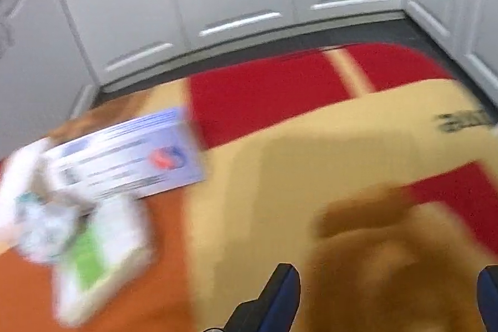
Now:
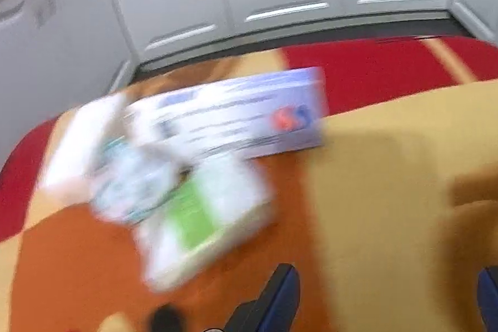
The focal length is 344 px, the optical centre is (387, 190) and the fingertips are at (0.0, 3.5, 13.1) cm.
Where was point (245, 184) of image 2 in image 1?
[130, 225]
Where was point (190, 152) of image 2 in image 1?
[93, 195]
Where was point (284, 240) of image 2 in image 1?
[164, 277]
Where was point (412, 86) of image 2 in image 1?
[301, 106]
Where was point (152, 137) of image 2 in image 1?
[61, 183]
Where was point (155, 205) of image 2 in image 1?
[61, 251]
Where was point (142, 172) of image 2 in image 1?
[44, 222]
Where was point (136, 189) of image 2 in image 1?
[42, 237]
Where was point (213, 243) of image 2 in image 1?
[105, 283]
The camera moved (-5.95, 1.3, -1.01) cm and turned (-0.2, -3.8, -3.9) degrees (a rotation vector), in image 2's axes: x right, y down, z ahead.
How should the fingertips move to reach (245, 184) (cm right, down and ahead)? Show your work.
Match in image 1: (130, 225)
Lens distortion: too large to triangulate
Depth by eye: about 16.4 cm
Right of the camera: about -7.3 cm
Down from the camera: about -0.3 cm
Offset = (right, down, depth) - fingertips = (-7.3, -0.3, 16.4) - (0.0, 3.5, 13.1) = (-7.3, -3.8, 3.3) cm
Would the fingertips close on that exact spot? no
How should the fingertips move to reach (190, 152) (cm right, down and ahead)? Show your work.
Match in image 1: (93, 195)
Lens distortion: too large to triangulate
Depth by eye: about 17.9 cm
Right of the camera: about -11.7 cm
Down from the camera: about -2.2 cm
Offset = (right, down, depth) - fingertips = (-11.7, -2.2, 17.9) - (0.0, 3.5, 13.1) = (-11.7, -5.7, 4.8) cm
Would the fingertips close on that exact spot? no
